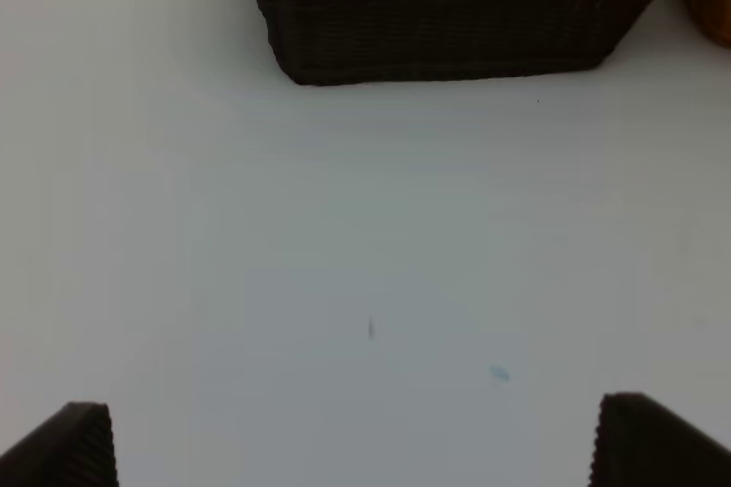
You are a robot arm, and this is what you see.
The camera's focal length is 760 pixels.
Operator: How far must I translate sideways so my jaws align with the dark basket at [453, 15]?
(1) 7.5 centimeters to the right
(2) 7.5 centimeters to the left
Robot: (1)
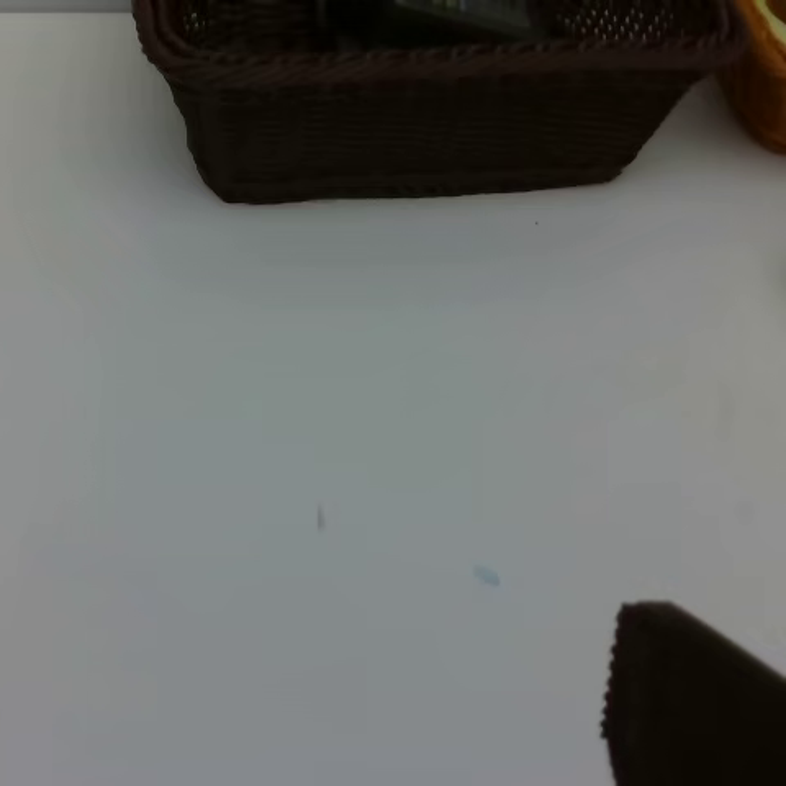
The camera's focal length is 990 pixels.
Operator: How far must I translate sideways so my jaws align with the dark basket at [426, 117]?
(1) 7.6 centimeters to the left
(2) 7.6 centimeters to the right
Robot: (2)
